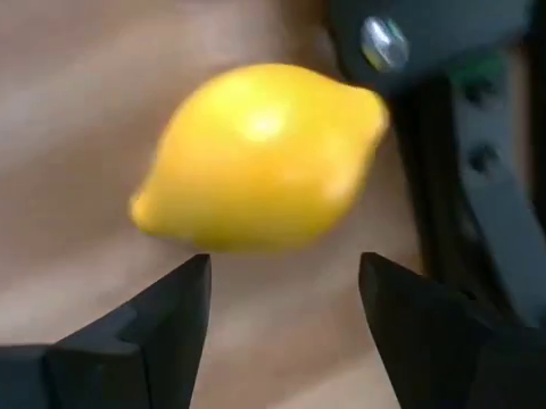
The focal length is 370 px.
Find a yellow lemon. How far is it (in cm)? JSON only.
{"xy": [259, 156], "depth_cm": 8.2}
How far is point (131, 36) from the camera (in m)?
0.091
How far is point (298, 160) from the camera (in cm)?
8.3
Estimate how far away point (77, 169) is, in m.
0.100
